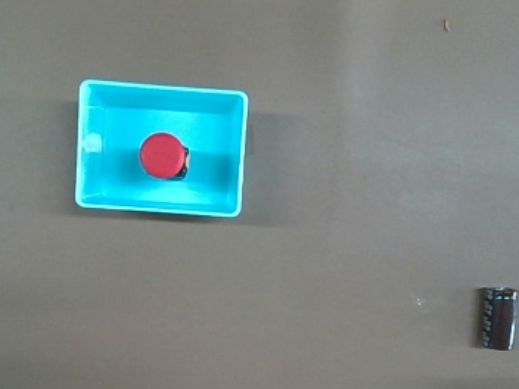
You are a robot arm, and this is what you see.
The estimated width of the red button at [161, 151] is 3.9 centimetres.
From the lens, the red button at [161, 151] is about 48.3 centimetres away.
